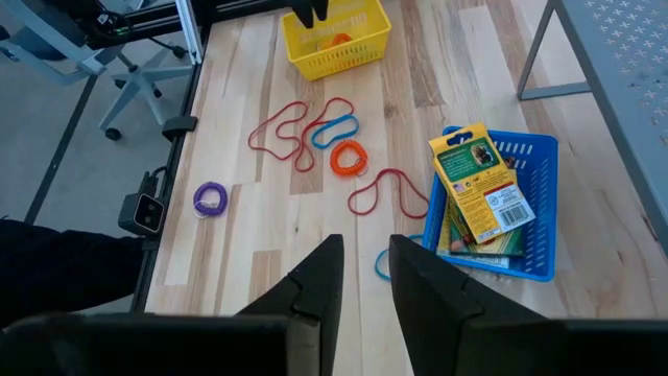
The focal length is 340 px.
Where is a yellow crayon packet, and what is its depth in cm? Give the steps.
Position in the image: (474, 172)
Endpoints: (450, 133), (506, 232)
Span in the image = sqrt((506 - 450)^2 + (232 - 133)^2) = 114 px
Actual span: about 11.3 cm
Depth = focal length * actual span / span in the image = 340 * 11.3 / 114 = 33.7 cm
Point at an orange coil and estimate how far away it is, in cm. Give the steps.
Position in the image: (344, 171)
Endpoints: (330, 158), (367, 158)
Span in the image = 367 - 330 = 37 px
Actual span: about 5.1 cm
Depth = focal length * actual span / span in the image = 340 * 5.1 / 37 = 46.9 cm
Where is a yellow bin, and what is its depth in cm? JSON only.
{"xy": [356, 16], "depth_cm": 55.5}
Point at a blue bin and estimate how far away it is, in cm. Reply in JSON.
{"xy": [532, 147], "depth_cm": 36.1}
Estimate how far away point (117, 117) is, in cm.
185.6
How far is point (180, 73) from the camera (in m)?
1.737
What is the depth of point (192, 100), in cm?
57.9
